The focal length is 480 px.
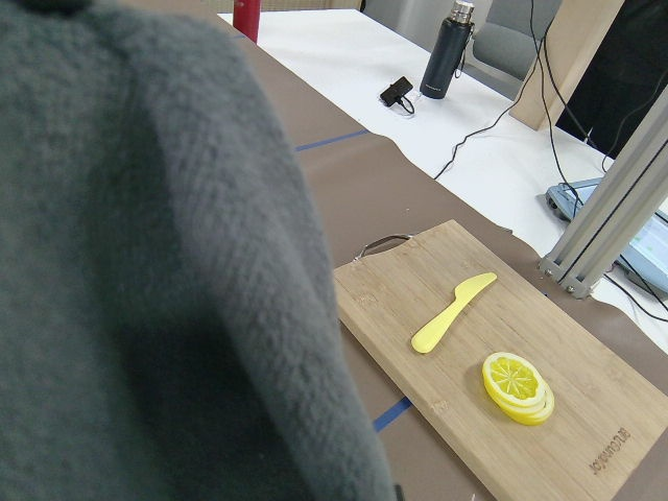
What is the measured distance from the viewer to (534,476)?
0.408 meters

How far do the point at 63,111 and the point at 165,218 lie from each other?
2.6 cm

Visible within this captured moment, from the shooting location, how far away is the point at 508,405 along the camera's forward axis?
17.18 inches

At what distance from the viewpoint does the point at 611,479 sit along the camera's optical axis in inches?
16.54

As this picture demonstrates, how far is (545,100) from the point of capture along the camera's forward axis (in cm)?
120.4

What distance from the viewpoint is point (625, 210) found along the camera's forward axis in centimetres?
53.0

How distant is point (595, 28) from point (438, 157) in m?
0.476

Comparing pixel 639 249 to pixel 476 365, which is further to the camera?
pixel 639 249

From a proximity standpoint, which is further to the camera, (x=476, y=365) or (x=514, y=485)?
(x=476, y=365)

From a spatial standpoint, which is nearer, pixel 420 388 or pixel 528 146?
pixel 420 388

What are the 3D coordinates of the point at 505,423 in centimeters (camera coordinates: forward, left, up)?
(44.0, -15.6, -15.9)

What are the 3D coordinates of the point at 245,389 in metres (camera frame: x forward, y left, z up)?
(0.106, 0.020, -0.031)

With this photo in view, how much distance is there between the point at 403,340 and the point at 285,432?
409 millimetres

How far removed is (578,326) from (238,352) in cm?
55.8

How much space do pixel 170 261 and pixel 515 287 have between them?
545mm

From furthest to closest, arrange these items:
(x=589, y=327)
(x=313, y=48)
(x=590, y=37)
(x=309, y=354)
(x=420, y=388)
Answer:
(x=313, y=48) > (x=590, y=37) > (x=589, y=327) > (x=420, y=388) > (x=309, y=354)

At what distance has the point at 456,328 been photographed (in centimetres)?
51.2

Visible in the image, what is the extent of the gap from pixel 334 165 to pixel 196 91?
2.127 ft

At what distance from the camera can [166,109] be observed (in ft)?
0.281

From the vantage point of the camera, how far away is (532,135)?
4.000 feet

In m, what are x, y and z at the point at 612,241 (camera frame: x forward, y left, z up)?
(0.552, -0.317, 0.008)

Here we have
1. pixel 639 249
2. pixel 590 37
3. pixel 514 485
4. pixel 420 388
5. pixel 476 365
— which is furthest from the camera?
pixel 590 37

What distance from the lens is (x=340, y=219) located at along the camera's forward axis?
63.3cm
